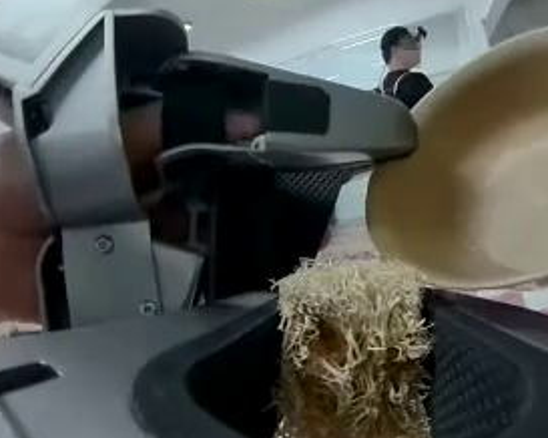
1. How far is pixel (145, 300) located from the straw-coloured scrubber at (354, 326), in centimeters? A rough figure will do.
~8 centimeters
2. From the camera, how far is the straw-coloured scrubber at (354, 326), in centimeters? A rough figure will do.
~6 centimeters
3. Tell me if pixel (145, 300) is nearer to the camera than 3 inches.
no
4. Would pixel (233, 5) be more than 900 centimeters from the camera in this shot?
no
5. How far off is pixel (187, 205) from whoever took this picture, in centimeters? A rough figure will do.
~13 centimeters
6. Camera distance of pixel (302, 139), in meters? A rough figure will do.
~0.11 meters
